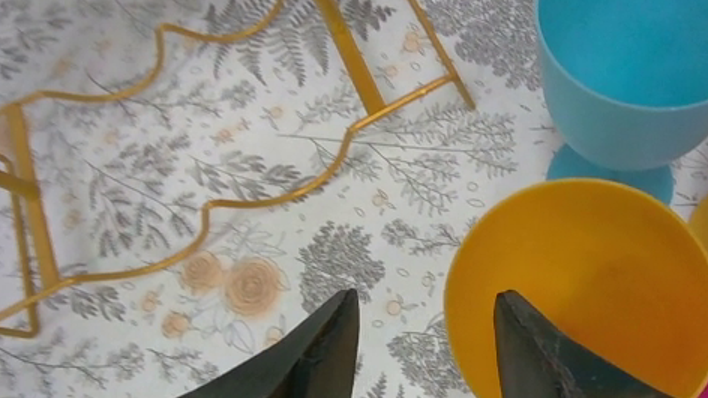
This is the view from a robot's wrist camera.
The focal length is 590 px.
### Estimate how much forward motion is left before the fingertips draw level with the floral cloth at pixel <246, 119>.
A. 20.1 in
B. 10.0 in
B. 10.0 in

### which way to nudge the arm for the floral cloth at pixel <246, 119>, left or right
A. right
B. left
B. left

